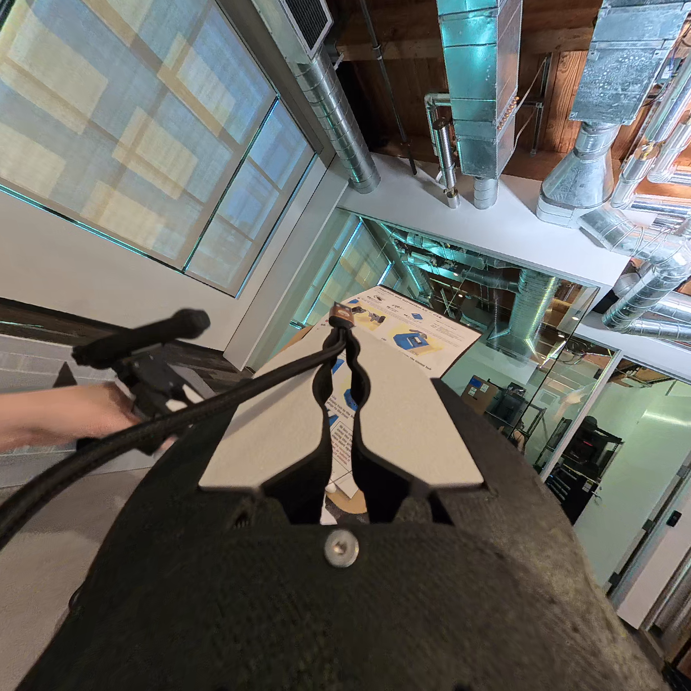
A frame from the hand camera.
Depth of the point at (x=225, y=378) from the viewer?
a. 2.07 meters b. 3.14 meters
Answer: b
What distance separates the point at (x=415, y=108) from the camera?
a. 2.02 meters b. 3.02 meters
Answer: b
quick q: the point at (x=106, y=507) under 0.66 meters from the cam?
a. No b. Yes
Answer: b
Work out how far the point at (x=569, y=58) is from the camera's viewpoint.
a. 0.77 meters b. 1.24 meters c. 1.98 meters
Answer: c
depth from camera for the point at (x=488, y=115)
a. 0.93 meters b. 1.88 meters c. 3.79 meters
Answer: b
Are the camera and the point at (x=658, y=320) separated by more than 6 meters?
a. Yes b. No
Answer: b
Report the depth value at the point at (x=202, y=82).
a. 2.42 meters b. 6.98 meters c. 1.43 meters d. 4.11 meters
Answer: a
what is distance between the point at (x=225, y=378) and the point at (x=202, y=82)
a. 5.67 meters b. 2.65 meters c. 1.24 meters d. 0.58 meters
Answer: b
